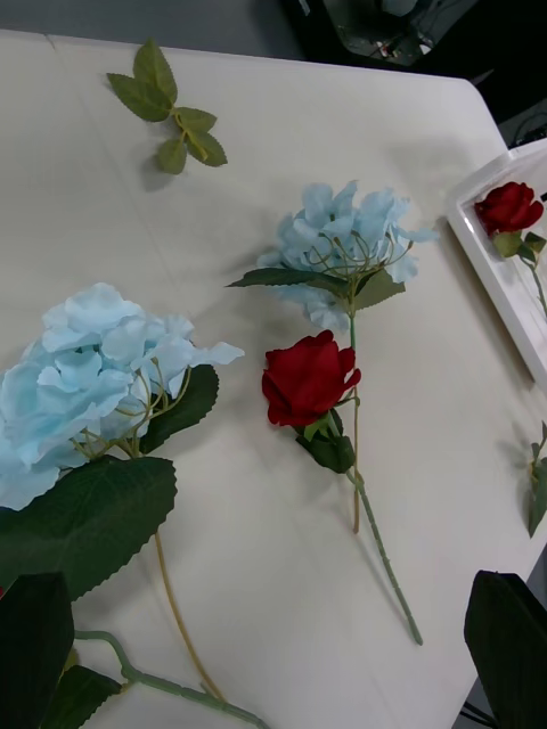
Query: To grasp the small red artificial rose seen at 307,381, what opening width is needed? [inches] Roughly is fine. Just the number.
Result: 3
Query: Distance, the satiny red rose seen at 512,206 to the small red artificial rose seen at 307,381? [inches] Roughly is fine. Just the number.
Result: 21
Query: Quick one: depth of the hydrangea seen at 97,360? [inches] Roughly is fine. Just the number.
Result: 10
